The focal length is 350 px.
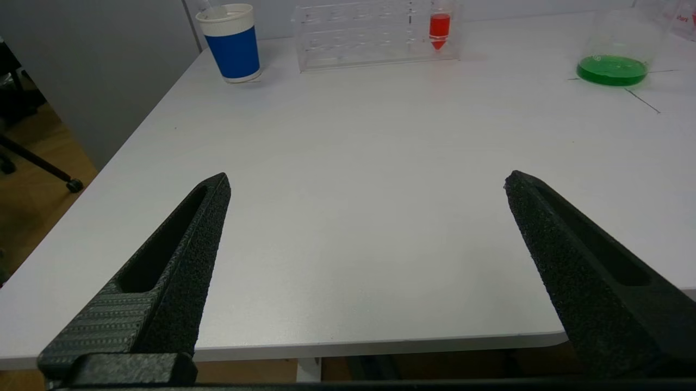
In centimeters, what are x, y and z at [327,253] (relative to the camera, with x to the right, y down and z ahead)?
(-1.3, 4.7, 27.0)

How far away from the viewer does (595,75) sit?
0.425m

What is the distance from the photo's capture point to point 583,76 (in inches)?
17.28

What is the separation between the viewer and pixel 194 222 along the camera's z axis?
9.4cm

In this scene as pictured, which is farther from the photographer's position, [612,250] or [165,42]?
[165,42]

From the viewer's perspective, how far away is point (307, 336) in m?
0.222

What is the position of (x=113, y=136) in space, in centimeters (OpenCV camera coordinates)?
(-63.4, -15.5, 95.5)

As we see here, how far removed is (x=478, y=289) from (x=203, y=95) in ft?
1.468

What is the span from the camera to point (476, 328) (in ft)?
0.708

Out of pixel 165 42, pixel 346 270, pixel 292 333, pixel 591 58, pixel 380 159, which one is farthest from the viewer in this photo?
pixel 165 42

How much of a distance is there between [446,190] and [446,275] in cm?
8.8

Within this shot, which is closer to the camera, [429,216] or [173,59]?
[429,216]

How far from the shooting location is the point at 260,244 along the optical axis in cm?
28.4

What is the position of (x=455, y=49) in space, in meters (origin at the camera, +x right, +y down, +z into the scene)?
(0.165, -0.215, 0.521)

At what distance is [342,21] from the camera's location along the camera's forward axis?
2.115 feet

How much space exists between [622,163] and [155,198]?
0.438 m

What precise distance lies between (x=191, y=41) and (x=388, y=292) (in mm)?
724

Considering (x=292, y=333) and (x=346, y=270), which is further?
(x=346, y=270)

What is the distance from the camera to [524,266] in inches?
9.66

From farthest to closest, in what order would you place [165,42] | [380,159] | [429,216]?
1. [165,42]
2. [380,159]
3. [429,216]

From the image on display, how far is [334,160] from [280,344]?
0.622ft

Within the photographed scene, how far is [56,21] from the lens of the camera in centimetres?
71.7

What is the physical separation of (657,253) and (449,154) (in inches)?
6.86
